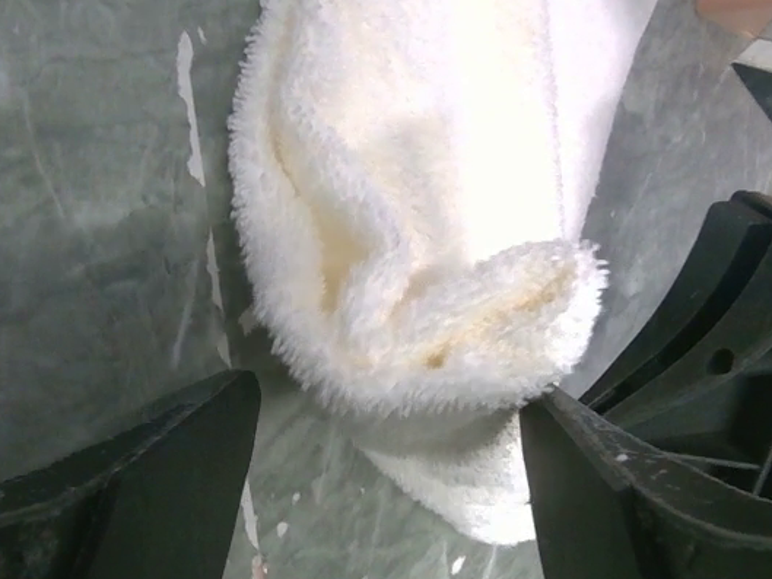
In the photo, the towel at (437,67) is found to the right of the gripper.
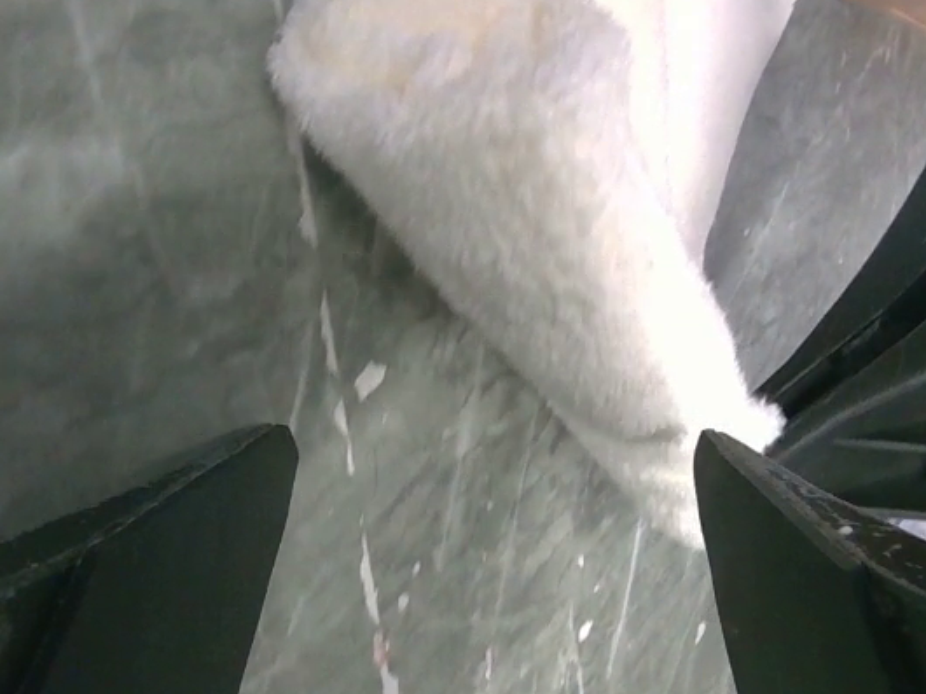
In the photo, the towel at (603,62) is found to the right of the gripper.
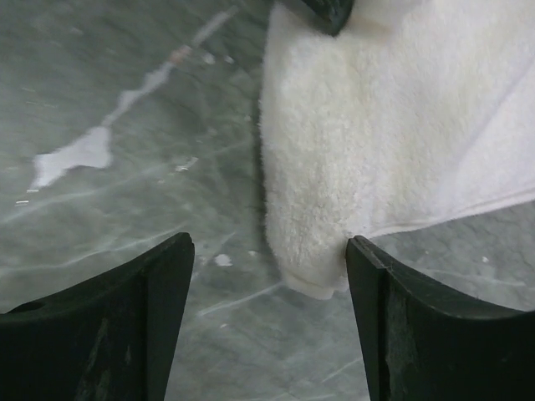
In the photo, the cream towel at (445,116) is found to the right of the gripper.
